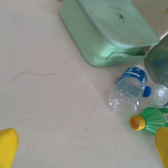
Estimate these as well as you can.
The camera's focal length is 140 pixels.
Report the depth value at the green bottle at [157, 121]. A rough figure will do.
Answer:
Approximately 11 inches.
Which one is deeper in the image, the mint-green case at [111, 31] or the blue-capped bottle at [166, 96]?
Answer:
That would be the blue-capped bottle.
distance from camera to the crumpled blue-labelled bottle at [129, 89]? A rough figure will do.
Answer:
Depth: 11 inches.
